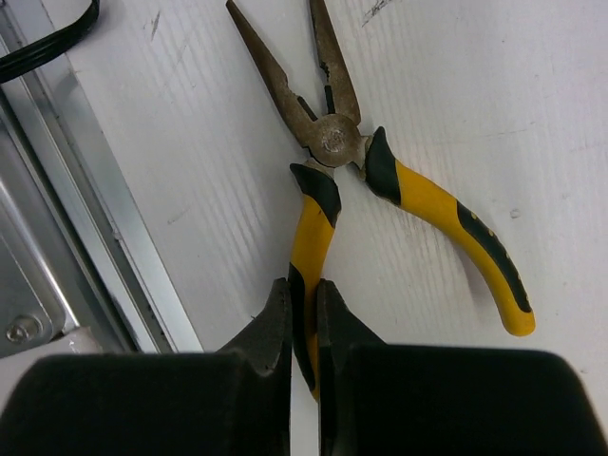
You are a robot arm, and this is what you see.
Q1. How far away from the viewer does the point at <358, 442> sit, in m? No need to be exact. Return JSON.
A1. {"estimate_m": 0.03}

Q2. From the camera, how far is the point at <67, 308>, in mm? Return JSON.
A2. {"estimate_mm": 155}

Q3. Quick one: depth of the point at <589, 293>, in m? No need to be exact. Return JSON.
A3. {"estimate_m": 0.16}

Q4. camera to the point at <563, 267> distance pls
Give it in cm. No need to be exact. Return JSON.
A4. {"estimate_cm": 16}

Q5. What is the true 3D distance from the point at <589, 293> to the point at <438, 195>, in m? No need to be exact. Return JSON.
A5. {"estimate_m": 0.09}

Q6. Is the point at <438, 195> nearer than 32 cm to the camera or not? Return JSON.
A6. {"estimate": true}

